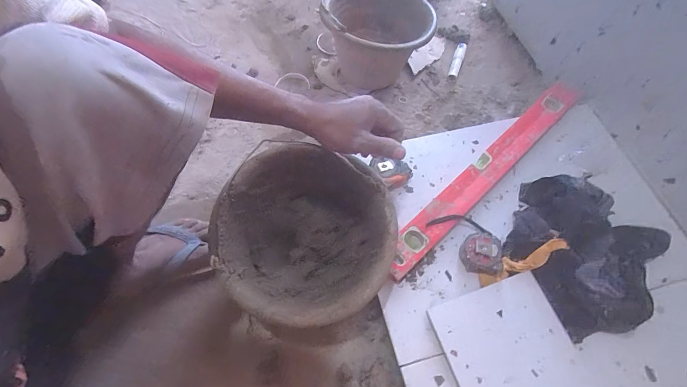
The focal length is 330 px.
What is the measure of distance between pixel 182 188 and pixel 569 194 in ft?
2.427

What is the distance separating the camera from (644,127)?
26.02 inches

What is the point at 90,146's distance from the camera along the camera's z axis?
0.221 meters

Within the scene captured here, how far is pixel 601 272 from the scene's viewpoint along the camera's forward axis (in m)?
0.541

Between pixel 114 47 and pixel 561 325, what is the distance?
671 mm

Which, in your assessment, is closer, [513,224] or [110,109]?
[110,109]

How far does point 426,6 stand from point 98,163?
71.8 cm

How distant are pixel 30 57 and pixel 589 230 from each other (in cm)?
72.6

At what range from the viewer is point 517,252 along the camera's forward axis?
1.884 ft

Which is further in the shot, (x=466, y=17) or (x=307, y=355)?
(x=466, y=17)

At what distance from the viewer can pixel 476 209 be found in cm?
62.6

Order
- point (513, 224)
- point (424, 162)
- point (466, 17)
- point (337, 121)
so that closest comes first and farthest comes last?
1. point (337, 121)
2. point (513, 224)
3. point (424, 162)
4. point (466, 17)

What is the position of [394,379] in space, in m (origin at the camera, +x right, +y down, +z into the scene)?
(0.078, 0.285, 0.509)

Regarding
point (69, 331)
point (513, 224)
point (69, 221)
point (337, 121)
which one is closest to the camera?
point (69, 221)

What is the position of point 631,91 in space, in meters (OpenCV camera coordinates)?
(0.579, -0.206, 0.667)

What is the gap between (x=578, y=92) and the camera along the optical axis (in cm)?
72.1

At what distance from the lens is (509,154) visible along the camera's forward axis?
2.160ft

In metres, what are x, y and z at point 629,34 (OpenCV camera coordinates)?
(0.568, -0.315, 0.658)

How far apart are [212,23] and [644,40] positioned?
104.2cm

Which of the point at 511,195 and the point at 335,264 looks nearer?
the point at 335,264

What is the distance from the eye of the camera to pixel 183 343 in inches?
20.69

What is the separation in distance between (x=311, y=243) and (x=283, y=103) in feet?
0.822

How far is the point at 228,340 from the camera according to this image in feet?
1.761
